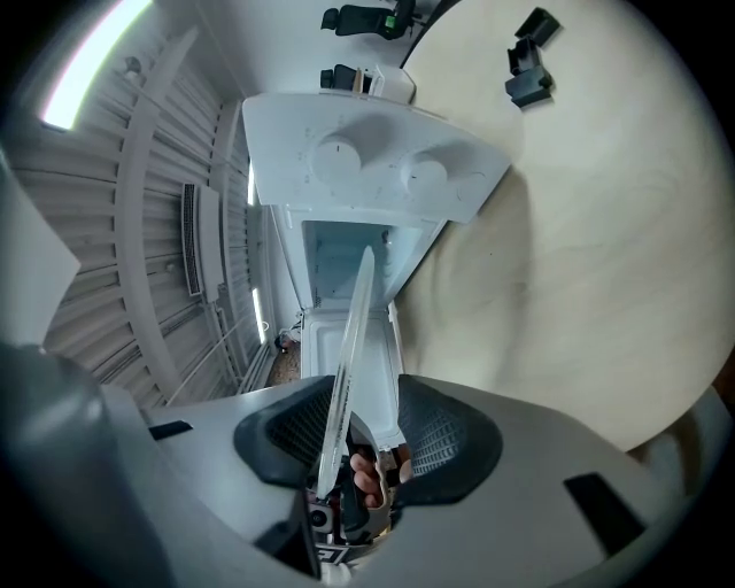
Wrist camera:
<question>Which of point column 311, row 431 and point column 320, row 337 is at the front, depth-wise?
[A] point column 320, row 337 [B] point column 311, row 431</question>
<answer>[B] point column 311, row 431</answer>
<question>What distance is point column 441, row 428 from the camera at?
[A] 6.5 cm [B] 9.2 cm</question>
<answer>[A] 6.5 cm</answer>
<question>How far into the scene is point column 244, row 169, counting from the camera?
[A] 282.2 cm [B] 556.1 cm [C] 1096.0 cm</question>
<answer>[A] 282.2 cm</answer>
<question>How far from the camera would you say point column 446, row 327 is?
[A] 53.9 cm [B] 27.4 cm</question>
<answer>[B] 27.4 cm</answer>
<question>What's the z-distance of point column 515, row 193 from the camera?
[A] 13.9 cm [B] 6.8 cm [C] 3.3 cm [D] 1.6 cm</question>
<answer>[A] 13.9 cm</answer>
